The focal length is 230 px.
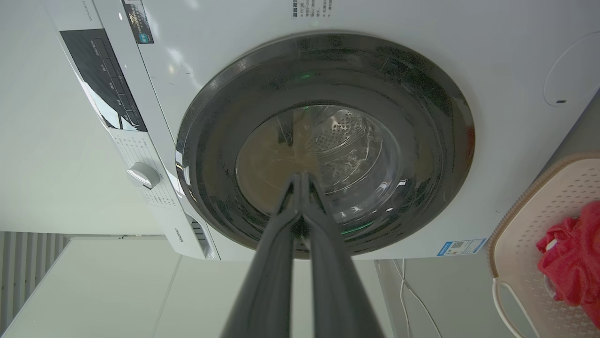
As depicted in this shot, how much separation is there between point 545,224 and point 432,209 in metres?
0.191

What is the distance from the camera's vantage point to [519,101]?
368 millimetres

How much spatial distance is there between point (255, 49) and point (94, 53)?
0.828ft

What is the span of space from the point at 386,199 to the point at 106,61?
0.532m

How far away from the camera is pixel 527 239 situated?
432mm

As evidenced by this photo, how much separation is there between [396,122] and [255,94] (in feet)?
0.702

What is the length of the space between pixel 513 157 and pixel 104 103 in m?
0.746

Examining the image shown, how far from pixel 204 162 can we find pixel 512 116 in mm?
521

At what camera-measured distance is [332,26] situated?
0.290 meters

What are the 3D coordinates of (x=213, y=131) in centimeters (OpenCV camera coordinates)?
(-12.1, -5.0, 33.7)

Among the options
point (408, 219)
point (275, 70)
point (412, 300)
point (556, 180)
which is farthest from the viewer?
point (412, 300)

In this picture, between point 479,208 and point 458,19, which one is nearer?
point 458,19

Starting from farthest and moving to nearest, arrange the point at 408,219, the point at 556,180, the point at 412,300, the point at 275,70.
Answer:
the point at 412,300 > the point at 408,219 > the point at 556,180 > the point at 275,70

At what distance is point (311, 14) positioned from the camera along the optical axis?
0.283 meters

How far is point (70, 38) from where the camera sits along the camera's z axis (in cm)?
31.9

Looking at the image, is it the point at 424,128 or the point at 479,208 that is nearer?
the point at 424,128

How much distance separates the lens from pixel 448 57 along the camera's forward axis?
0.319 metres

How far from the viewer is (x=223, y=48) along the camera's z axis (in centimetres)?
30.5

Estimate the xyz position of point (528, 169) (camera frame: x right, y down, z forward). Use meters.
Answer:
(0.477, 0.007, 0.465)

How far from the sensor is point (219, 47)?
0.305 meters

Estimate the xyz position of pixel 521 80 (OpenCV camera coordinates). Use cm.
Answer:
(34.4, -13.1, 34.7)

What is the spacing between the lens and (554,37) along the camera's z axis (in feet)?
1.013

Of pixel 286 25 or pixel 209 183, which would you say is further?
pixel 209 183
